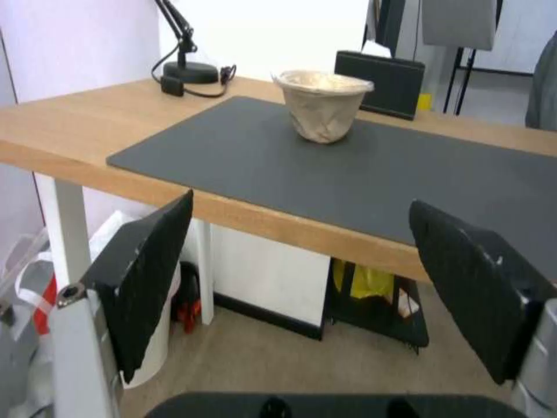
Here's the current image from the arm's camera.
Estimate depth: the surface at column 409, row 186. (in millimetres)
354
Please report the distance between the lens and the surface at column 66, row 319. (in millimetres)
70
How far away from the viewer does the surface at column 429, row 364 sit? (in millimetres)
1131
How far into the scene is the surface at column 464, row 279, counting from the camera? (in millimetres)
95
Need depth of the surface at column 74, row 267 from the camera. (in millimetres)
471
